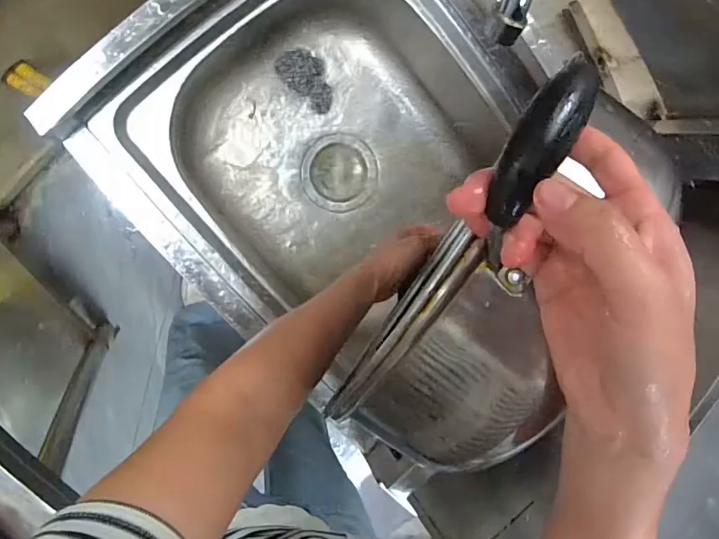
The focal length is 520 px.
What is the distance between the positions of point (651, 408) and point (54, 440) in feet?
2.39

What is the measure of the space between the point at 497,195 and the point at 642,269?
0.215ft

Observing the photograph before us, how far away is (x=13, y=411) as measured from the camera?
3.031 ft

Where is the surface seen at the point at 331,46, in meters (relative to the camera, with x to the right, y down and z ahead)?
(-0.036, -0.299, 0.645)

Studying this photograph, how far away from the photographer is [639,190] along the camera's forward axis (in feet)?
0.59

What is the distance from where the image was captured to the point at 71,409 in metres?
0.69

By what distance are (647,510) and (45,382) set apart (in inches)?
44.18

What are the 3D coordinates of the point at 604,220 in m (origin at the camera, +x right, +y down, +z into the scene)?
(0.077, -0.015, 0.149)

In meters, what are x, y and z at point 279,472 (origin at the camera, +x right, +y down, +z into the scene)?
(-0.119, 0.306, 0.730)

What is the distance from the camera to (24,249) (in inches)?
40.36

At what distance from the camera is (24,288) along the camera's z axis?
897 mm

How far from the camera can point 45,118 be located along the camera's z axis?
363mm

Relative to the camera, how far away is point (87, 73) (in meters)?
0.37

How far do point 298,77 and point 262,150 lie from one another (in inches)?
4.22

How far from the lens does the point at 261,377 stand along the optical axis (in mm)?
347

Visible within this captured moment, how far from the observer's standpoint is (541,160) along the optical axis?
0.613 ft
